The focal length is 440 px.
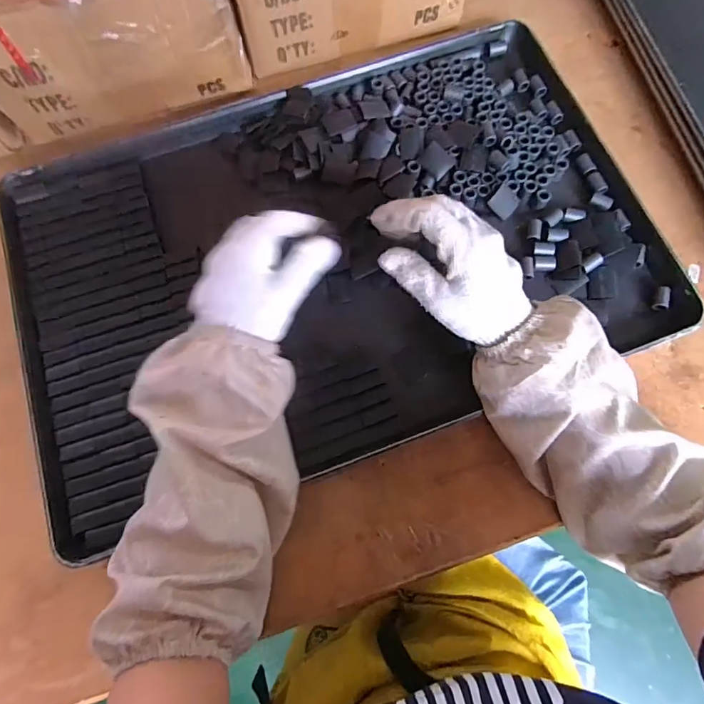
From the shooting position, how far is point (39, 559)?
0.39 meters

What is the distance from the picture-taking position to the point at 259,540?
1.077 feet

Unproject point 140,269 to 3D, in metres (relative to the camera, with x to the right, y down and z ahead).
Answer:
(-0.207, -0.080, 0.448)

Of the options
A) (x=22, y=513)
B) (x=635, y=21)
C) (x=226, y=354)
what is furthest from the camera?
(x=635, y=21)

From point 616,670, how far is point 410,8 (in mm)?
1253

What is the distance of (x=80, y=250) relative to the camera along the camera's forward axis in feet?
1.49

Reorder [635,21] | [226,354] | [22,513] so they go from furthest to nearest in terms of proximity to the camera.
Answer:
1. [635,21]
2. [22,513]
3. [226,354]

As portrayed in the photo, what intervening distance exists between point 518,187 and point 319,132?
0.696 ft

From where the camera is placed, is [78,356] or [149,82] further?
[149,82]

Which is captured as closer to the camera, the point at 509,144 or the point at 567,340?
the point at 567,340

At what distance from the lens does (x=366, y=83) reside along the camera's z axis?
0.49 meters

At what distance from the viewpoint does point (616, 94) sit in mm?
490

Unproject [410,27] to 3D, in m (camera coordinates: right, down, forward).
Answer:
(0.068, -0.368, 0.504)

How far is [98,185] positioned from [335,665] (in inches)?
21.27

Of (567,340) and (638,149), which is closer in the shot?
(567,340)

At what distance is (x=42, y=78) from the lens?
0.44 m

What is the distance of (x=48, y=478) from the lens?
38.7cm

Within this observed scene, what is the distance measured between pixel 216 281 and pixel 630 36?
0.53 m

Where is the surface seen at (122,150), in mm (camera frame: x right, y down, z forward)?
(-247, -217, 496)

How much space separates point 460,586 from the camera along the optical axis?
1.423 ft

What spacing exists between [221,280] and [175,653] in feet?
0.83

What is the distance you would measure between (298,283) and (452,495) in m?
0.22

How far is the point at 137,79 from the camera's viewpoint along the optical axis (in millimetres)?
465
